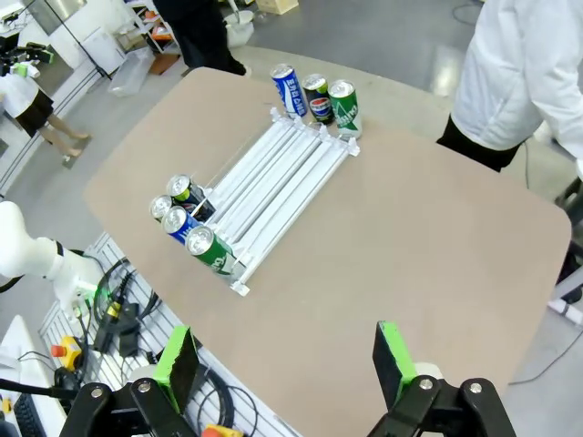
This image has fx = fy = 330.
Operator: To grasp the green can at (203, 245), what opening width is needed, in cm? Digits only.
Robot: 4.7
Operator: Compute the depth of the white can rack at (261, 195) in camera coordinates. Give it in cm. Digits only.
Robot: 68.7
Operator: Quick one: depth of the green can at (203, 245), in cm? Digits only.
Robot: 50.6
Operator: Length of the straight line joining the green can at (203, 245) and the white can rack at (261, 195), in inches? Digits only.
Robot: 8.6
